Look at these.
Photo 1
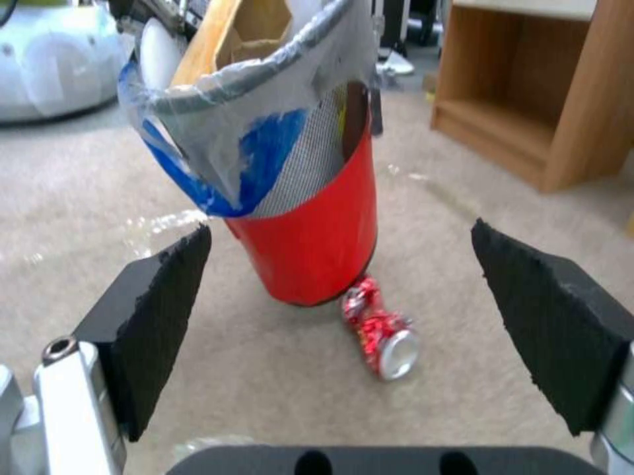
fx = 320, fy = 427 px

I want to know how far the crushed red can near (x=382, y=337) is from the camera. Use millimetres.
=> Approx. 416 mm.
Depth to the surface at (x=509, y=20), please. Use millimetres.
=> Approx. 972 mm.
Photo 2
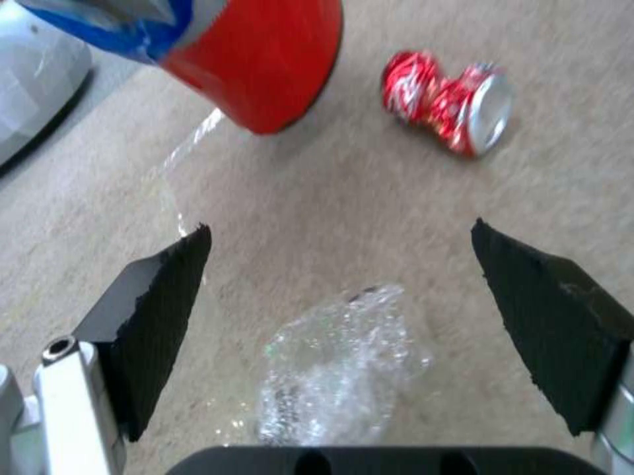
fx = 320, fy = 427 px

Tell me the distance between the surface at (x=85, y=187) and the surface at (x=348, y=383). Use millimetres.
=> Approx. 655 mm.
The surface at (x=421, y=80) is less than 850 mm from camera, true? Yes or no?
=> Yes.
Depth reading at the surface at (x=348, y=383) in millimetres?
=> Approx. 259 mm.
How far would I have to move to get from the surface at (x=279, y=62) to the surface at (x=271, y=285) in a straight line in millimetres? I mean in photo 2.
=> Approx. 178 mm.
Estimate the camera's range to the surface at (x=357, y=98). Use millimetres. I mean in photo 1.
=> Approx. 314 mm.
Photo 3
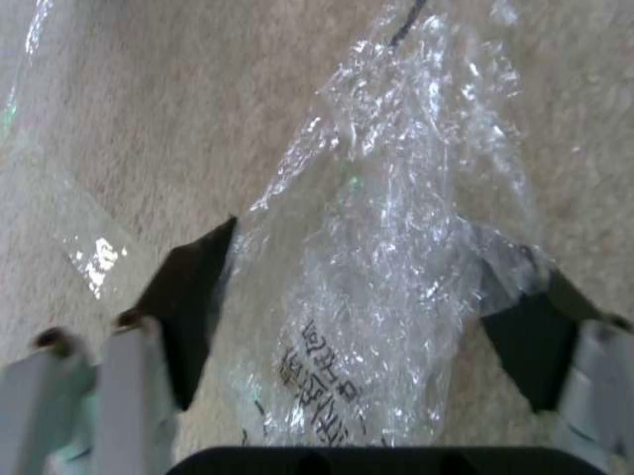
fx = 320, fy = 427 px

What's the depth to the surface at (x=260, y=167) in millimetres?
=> Approx. 177 mm.
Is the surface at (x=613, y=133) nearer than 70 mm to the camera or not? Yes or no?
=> No.
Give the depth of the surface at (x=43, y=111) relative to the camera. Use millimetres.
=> Approx. 315 mm.
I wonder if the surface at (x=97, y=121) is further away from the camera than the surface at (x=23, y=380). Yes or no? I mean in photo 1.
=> Yes.
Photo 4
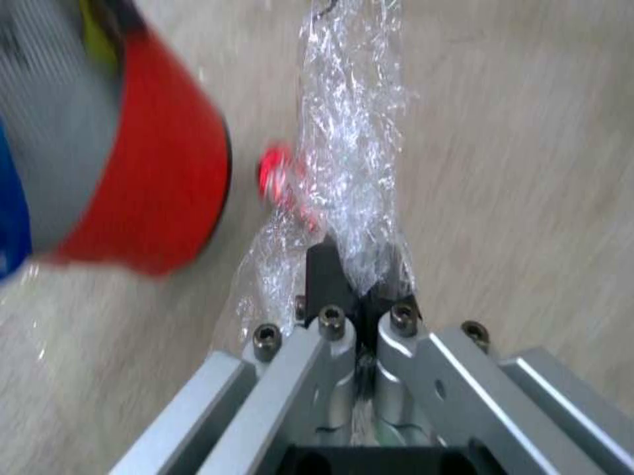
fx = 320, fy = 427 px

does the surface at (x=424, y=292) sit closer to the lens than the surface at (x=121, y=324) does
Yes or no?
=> Yes.
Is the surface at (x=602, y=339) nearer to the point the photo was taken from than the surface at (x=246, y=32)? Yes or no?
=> Yes.
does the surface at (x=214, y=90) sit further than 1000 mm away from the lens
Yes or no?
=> No.
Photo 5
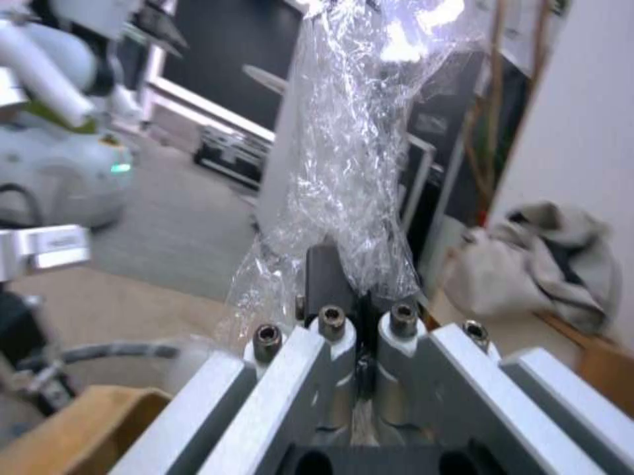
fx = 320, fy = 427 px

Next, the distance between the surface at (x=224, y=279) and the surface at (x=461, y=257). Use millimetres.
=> Approx. 891 mm.
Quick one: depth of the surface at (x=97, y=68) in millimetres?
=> Approx. 1110 mm.
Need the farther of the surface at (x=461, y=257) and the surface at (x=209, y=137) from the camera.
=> The surface at (x=209, y=137).
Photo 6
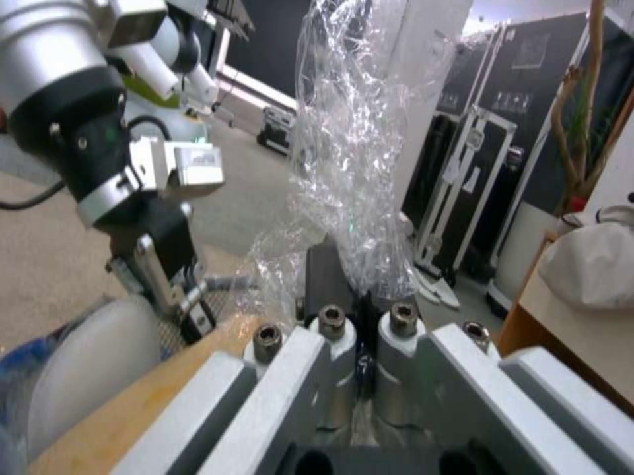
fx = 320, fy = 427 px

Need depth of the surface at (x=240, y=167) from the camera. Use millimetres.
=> Approx. 2008 mm.
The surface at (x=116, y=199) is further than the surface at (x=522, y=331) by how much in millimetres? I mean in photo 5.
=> Approx. 510 mm.
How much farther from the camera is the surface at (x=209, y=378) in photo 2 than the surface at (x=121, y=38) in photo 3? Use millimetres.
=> 51 mm.
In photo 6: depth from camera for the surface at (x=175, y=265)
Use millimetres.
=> Approx. 222 mm.
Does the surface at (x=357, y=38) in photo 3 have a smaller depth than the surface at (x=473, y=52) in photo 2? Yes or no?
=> Yes.
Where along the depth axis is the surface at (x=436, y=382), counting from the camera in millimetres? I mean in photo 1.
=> Approx. 414 mm.
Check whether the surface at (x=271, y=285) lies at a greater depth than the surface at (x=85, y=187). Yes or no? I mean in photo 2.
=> No.
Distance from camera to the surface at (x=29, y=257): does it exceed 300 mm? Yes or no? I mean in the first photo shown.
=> Yes.
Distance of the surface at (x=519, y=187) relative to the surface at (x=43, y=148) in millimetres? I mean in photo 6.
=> Approx. 2284 mm.
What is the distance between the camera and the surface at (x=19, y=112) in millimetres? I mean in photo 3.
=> Approx. 341 mm.
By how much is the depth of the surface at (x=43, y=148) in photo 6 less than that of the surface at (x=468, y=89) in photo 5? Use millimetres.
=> 1948 mm.
